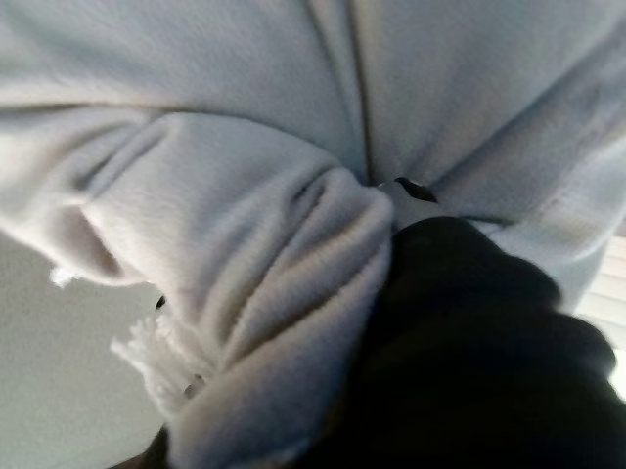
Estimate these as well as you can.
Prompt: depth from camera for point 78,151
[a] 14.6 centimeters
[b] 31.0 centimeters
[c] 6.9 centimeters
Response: c

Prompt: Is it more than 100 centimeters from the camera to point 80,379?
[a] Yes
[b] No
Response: b

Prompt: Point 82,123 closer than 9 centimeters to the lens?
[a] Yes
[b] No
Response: a

